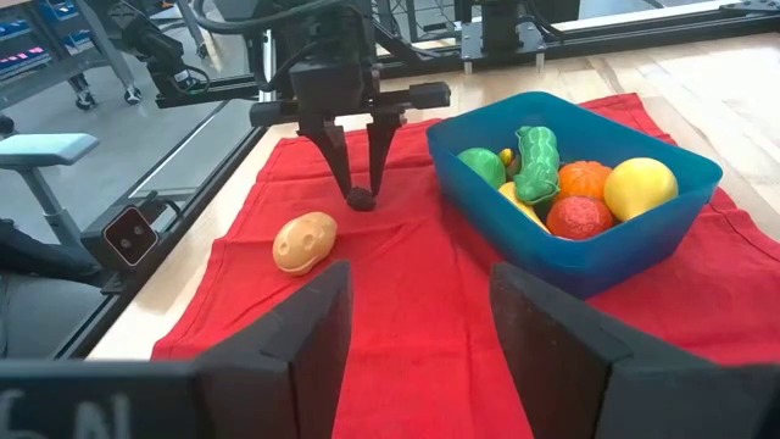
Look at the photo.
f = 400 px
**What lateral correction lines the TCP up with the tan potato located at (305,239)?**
Probably 3.1 in to the left.

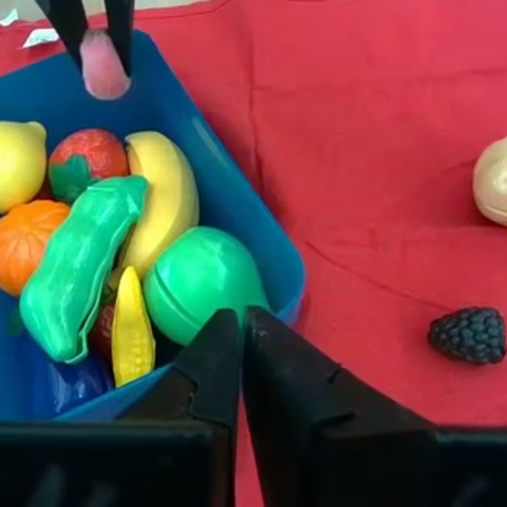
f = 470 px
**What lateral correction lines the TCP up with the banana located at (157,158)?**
Probably 1.0 in to the left.

